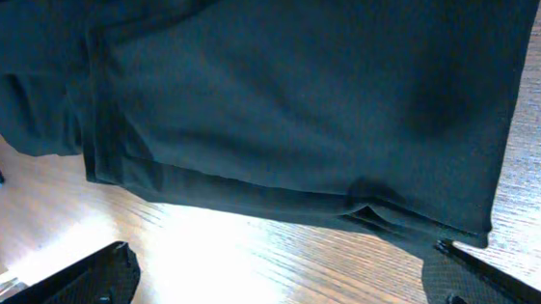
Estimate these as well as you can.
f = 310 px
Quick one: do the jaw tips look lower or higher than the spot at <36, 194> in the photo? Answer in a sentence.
In the photo, the jaw tips appear lower than the spot at <36, 194>.

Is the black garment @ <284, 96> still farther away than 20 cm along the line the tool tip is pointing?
No.

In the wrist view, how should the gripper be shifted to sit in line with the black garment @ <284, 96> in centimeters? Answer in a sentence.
0.3 cm right and 2.3 cm up should do it.

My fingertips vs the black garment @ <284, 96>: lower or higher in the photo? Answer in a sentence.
The fingertips are lower in the photo.

